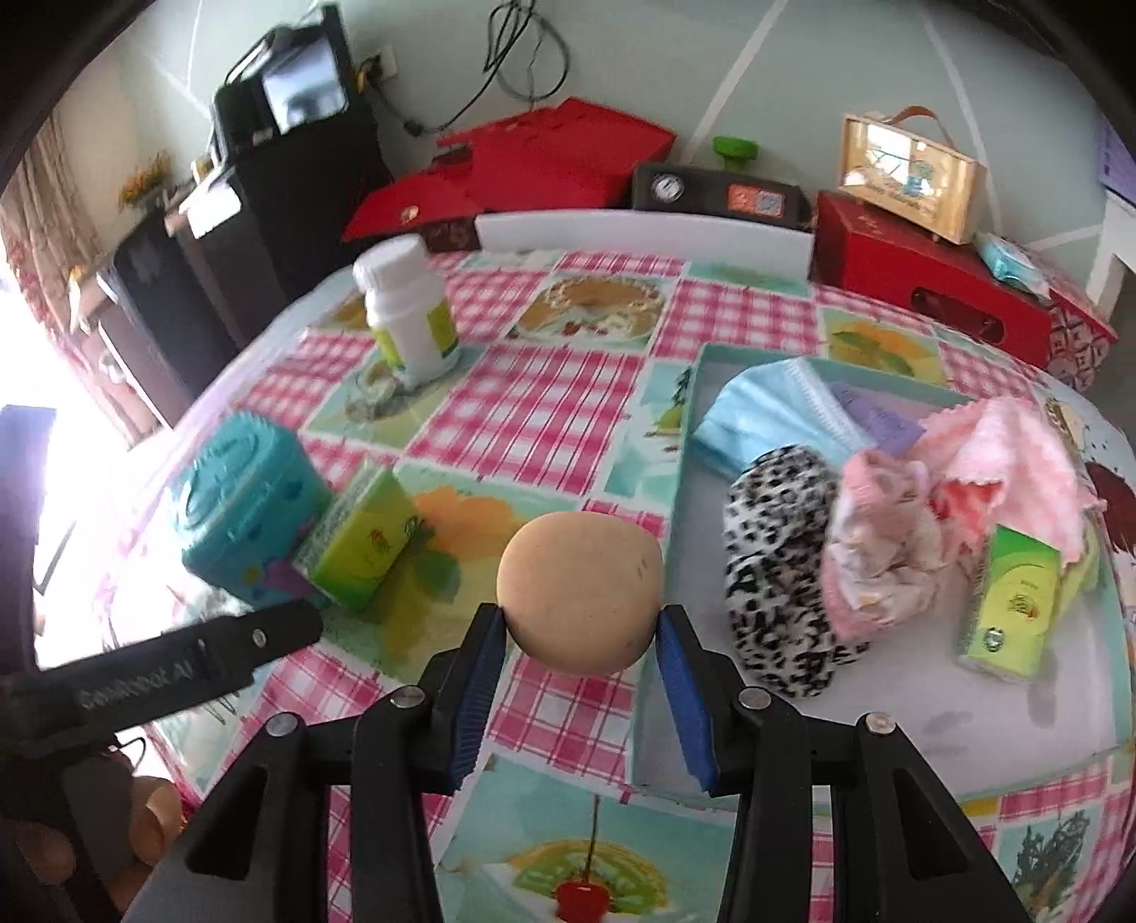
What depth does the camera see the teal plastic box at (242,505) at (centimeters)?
Roughly 14 centimeters from the viewpoint.
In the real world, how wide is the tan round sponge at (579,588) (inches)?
roughly 2 inches
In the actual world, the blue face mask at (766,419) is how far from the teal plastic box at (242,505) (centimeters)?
Straight line: 23 centimeters.
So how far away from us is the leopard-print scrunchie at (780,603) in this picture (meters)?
The leopard-print scrunchie at (780,603) sits about 0.14 meters away.
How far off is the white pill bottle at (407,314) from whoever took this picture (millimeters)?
Somewhere near 259 millimeters.
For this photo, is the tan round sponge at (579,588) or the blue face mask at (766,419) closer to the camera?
It's the tan round sponge.
